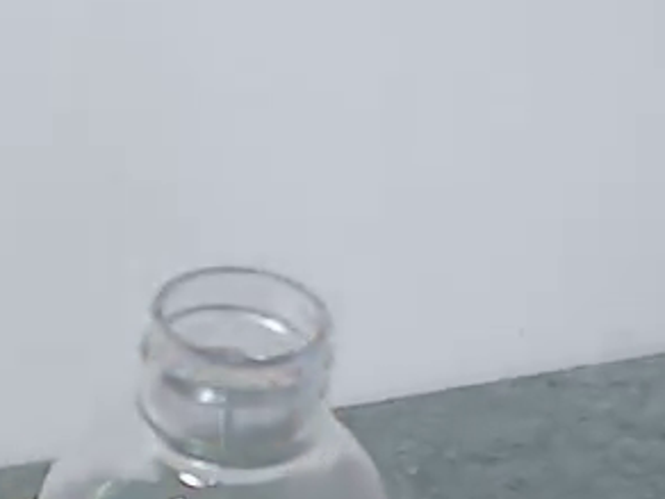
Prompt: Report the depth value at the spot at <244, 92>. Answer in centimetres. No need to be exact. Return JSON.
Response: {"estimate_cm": 50}

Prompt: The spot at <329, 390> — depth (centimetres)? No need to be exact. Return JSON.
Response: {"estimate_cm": 56}

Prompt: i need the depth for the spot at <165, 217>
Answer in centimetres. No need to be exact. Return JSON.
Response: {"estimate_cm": 50}

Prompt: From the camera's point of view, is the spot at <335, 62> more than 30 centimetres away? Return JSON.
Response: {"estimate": true}

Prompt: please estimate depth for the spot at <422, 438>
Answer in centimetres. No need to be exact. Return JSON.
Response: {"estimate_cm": 54}

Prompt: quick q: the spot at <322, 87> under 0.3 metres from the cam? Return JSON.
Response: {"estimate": false}

